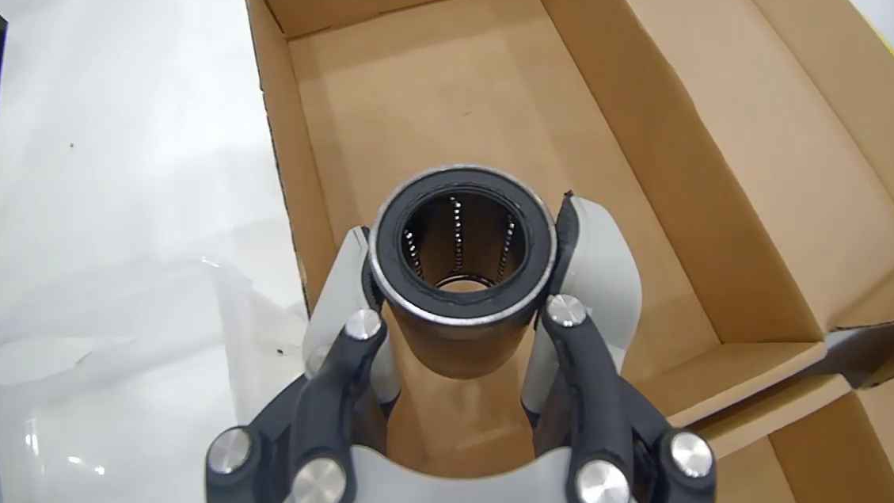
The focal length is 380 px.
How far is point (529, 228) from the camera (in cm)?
10.9
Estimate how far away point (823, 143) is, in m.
0.248
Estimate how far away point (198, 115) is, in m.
0.263
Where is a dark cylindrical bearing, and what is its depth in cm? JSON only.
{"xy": [461, 244], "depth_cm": 13.5}
